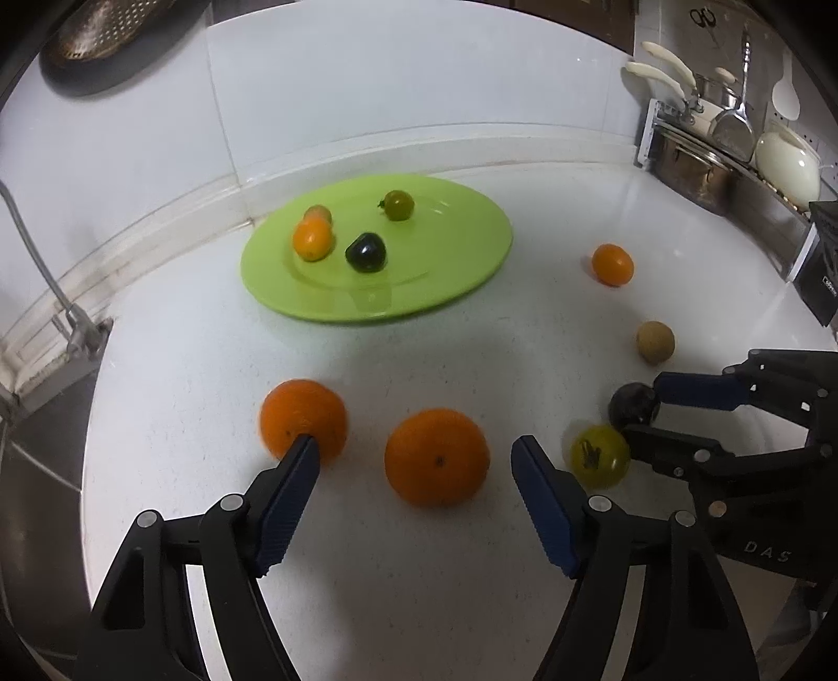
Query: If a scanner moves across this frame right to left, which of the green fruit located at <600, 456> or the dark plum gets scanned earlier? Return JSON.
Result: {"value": "the green fruit"}
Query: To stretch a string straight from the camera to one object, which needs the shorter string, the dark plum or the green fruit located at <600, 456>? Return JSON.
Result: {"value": "the green fruit"}
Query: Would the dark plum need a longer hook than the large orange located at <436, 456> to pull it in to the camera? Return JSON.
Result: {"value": "yes"}
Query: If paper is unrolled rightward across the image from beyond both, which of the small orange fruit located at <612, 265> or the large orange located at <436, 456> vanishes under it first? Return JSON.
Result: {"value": "the large orange"}
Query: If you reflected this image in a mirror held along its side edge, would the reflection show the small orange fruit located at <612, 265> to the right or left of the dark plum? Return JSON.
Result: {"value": "left"}
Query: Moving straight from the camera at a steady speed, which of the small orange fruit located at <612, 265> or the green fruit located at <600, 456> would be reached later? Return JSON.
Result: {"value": "the small orange fruit"}
